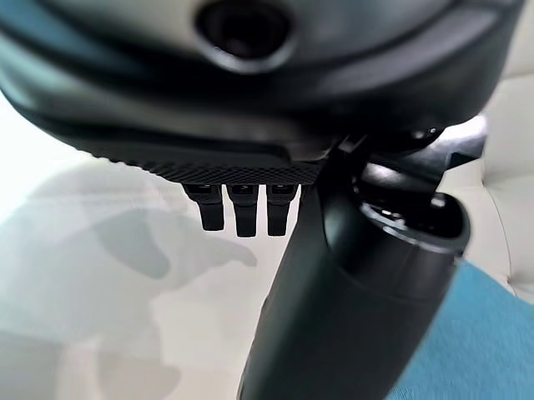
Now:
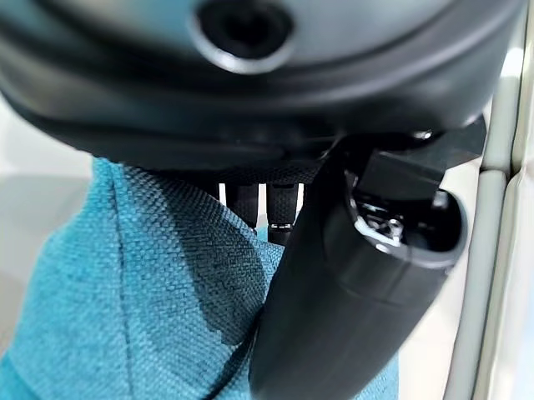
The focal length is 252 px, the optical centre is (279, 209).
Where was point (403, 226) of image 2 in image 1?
on the gripper
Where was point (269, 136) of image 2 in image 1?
on the gripper
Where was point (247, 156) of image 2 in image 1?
on the gripper
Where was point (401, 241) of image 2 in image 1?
on the gripper
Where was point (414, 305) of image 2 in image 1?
on the gripper
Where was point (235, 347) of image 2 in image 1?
out of view
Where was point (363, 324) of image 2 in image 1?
moved
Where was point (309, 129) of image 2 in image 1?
on the gripper
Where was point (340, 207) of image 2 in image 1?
on the gripper
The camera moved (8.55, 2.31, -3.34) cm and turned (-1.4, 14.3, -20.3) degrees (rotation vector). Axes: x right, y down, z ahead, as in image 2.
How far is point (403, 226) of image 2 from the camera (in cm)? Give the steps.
Match in image 1: it moves with the camera, so can't triangulate
Estimated depth ≈ 6.0 cm
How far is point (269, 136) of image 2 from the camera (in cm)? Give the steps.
Match in image 1: it moves with the camera, so can't triangulate
Estimated depth ≈ 5.9 cm
